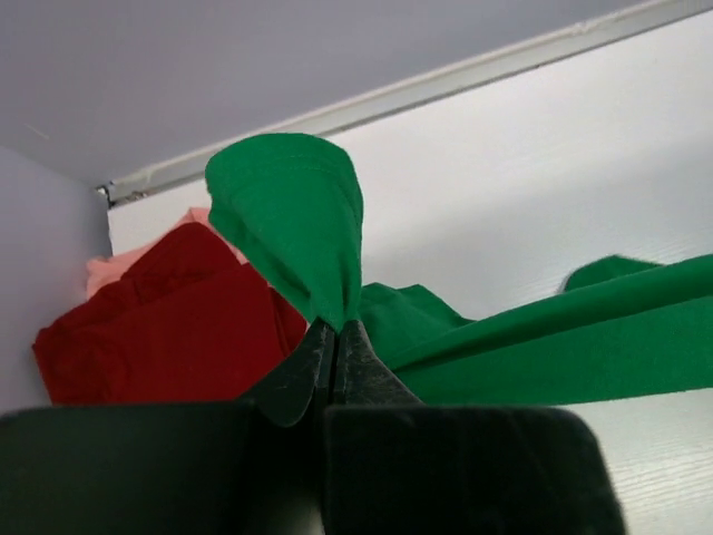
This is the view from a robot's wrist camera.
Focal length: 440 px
(1) What depth does the camera see the spot at column 97, row 79 at? (Unit: cm)
Solution: 38.3 cm
(2) Say the depth of the spot at column 567, row 95. (Unit: cm)
Solution: 47.1 cm
(3) Quick check: how far is the spot at column 567, row 95 from the spot at column 166, row 120? (Unit: cm)
Solution: 43.4 cm
(4) What depth would a depth sensor at the camera report for the spot at column 74, row 330? (Unit: cm)
Solution: 41.4 cm
(5) How far from the camera would you say the spot at column 166, row 120 is? (Unit: cm)
Solution: 46.2 cm
(6) Looking at this photo, what's the depth of the spot at column 264, row 60? (Unit: cm)
Solution: 41.6 cm
(7) What is the depth value of the spot at column 49, row 399? (Unit: cm)
Solution: 40.5 cm
(8) From this vantage point, how far off is the spot at column 44, row 151? (Unit: cm)
Solution: 45.5 cm
